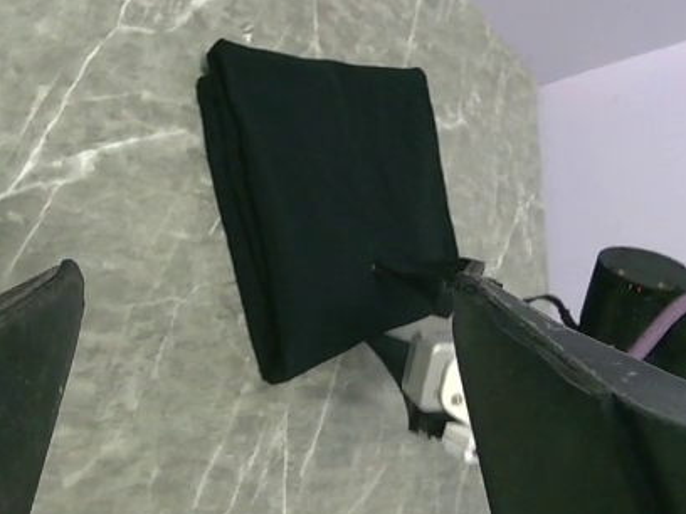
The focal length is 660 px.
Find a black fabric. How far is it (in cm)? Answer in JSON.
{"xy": [321, 150], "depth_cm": 54.2}
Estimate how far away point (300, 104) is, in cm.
53.2
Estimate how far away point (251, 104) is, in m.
0.485
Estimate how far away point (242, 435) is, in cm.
42.6
